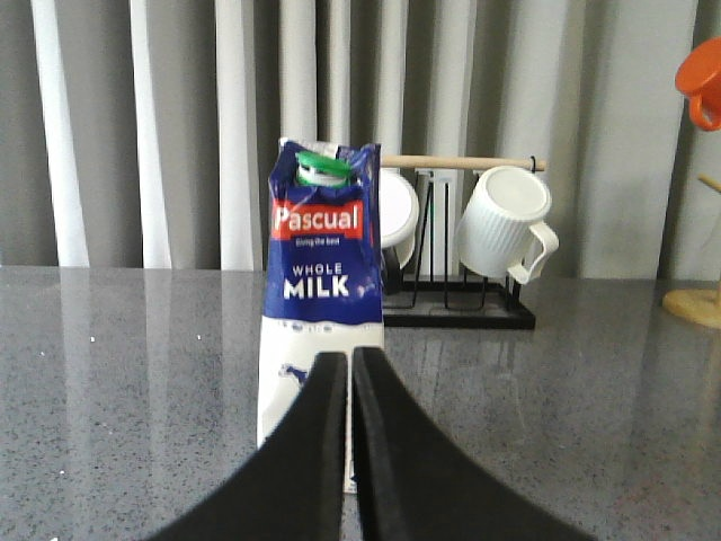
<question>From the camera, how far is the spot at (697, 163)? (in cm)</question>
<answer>The distance from the camera to the spot at (697, 163) is 79.3 centimetres.</answer>
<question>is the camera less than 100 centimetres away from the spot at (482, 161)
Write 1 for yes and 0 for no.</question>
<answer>1</answer>
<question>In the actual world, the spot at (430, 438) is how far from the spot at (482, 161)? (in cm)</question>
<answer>The spot at (430, 438) and the spot at (482, 161) sit about 56.1 centimetres from each other.</answer>
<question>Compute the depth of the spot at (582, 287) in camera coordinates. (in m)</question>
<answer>The z-distance from the camera to the spot at (582, 287) is 0.767 metres.</answer>
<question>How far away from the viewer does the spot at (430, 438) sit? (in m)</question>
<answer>The distance from the camera to the spot at (430, 438) is 0.078 metres.</answer>
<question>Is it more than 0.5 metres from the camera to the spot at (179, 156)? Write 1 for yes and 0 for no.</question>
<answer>1</answer>
